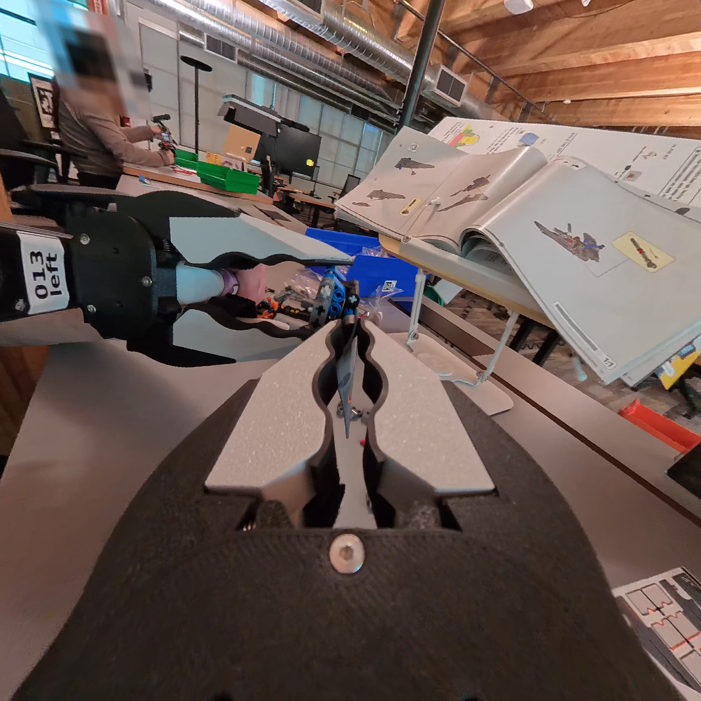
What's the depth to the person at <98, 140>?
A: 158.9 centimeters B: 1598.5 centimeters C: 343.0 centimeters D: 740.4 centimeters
A
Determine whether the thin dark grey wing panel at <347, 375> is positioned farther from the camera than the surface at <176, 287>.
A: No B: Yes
A
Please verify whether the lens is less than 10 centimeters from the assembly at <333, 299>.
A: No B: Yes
A
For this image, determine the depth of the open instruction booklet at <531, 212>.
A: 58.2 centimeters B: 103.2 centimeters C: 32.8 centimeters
C
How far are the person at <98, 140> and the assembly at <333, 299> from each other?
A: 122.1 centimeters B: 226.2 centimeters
B
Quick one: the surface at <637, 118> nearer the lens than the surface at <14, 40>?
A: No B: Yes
A
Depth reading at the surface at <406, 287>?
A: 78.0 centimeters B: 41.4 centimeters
A
